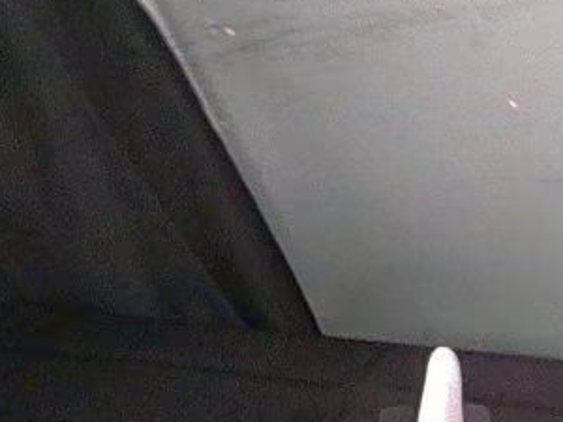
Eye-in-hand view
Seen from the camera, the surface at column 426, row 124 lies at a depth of 764 mm.
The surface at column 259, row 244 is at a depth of 985 mm.
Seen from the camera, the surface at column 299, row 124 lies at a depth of 877 mm.
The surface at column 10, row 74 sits 868 mm from the camera.
